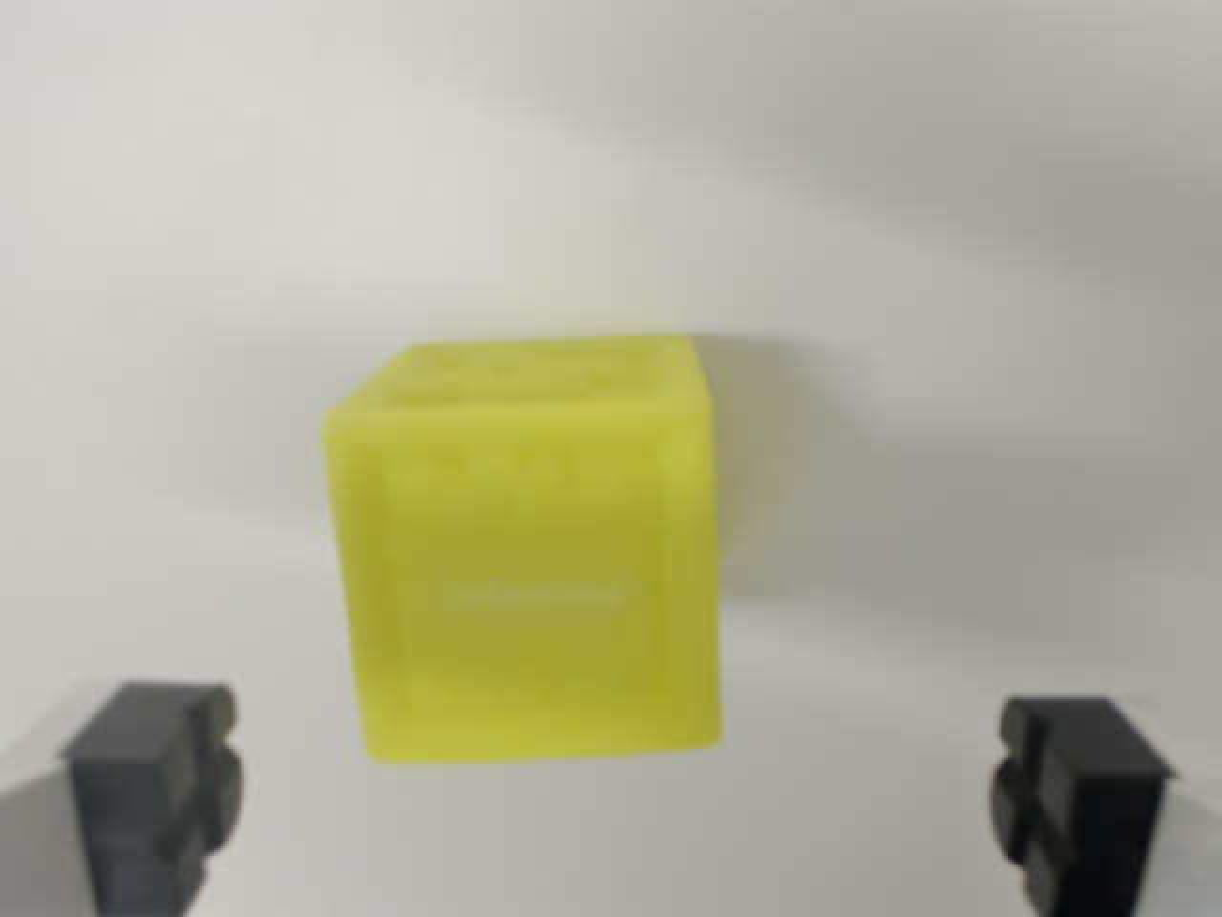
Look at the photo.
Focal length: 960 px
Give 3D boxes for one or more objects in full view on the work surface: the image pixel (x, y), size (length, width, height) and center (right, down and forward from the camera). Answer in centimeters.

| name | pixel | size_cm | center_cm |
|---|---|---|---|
| yellow cube block | [526, 530] | [5.6, 5.4, 5.2] | [-1.1, 1.0, 16.4] |

